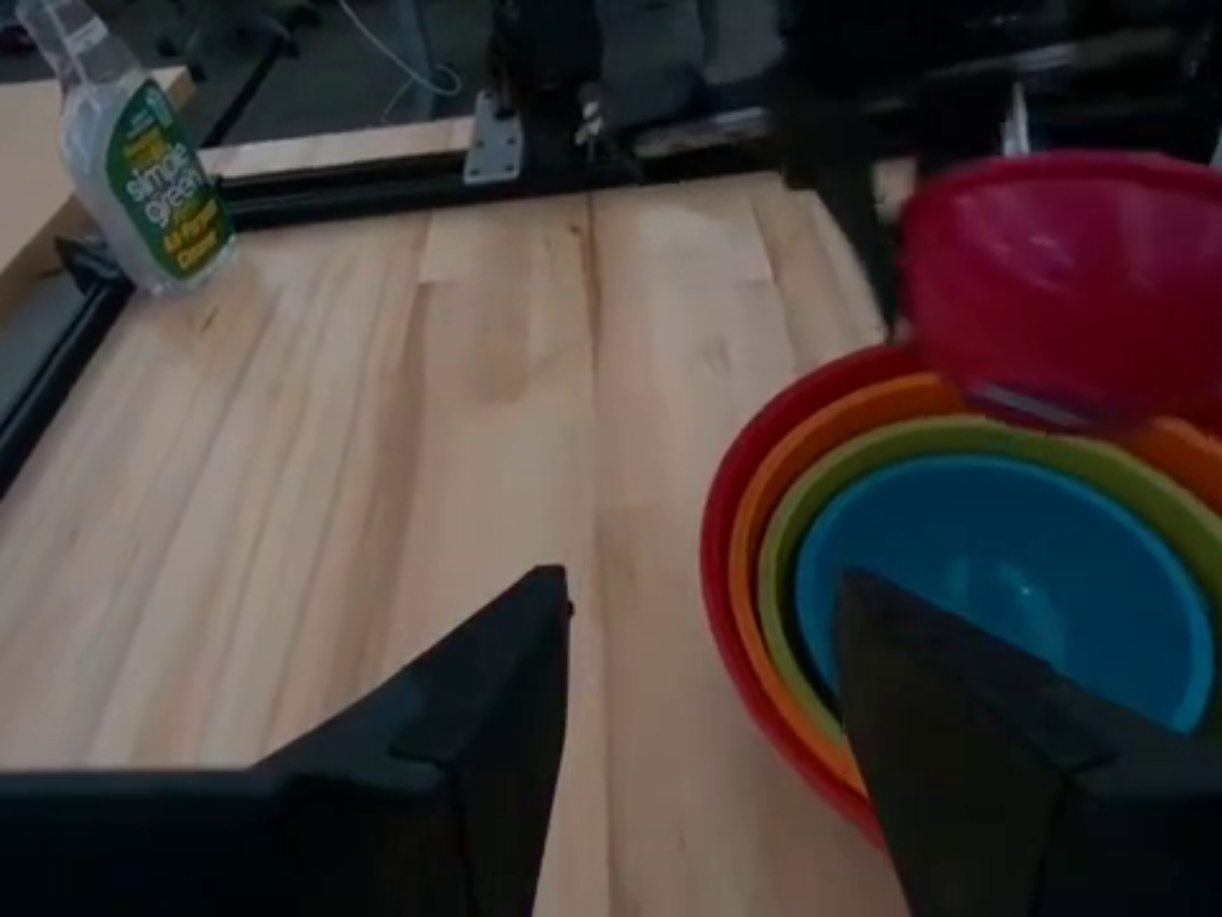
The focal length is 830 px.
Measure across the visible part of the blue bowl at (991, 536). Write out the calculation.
True size ≈ 15.8 cm
Opposite edges: (797, 559), (1205, 607)
Size in pixels = √((1205 − 797)² + (607 − 559)²) = 411 px
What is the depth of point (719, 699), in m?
0.394
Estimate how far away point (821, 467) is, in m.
0.371
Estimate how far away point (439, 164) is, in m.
0.760
